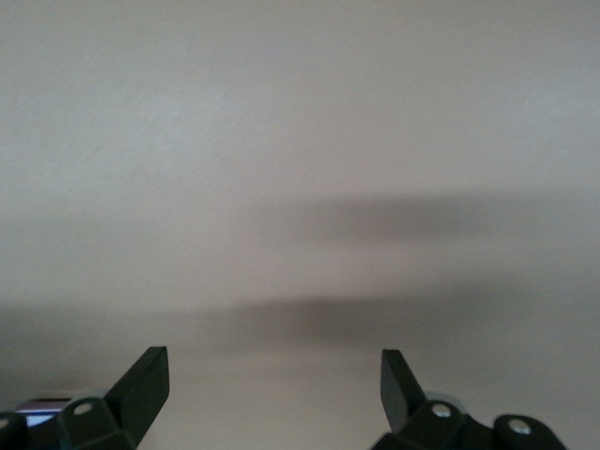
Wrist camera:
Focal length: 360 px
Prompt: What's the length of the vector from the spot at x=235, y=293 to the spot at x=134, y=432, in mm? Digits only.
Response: 135

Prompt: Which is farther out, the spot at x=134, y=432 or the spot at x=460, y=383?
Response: spot at x=460, y=383

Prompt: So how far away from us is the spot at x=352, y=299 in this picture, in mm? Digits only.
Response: 250

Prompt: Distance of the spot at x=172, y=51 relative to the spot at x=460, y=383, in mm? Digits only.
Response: 298

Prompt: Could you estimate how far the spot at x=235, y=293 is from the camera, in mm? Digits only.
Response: 252

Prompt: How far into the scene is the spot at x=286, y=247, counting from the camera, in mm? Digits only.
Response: 246

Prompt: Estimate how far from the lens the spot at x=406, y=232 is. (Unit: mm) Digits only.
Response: 242

